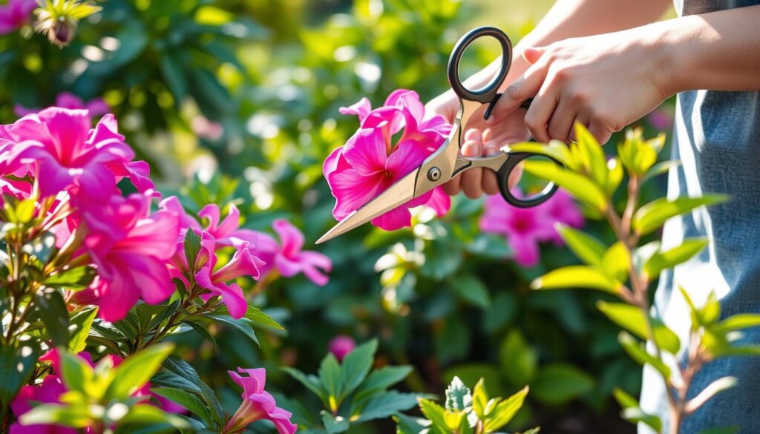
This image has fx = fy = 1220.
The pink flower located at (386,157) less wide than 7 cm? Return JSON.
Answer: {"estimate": false}
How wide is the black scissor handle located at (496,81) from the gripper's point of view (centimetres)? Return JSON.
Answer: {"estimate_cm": 4.6}
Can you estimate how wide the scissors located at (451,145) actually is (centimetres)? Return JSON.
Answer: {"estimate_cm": 8.3}
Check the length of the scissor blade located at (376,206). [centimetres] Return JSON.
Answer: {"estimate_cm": 9.4}
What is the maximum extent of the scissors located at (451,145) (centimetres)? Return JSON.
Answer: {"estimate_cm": 21.6}
